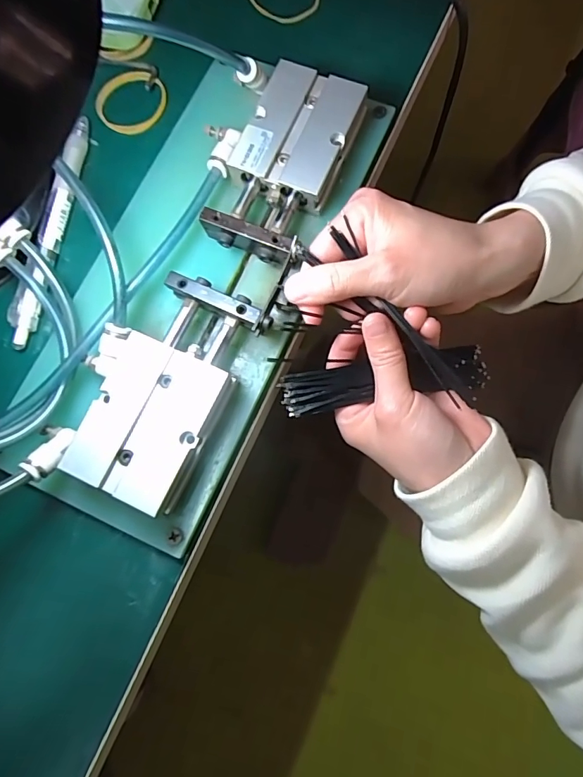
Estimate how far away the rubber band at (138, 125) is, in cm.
28.5
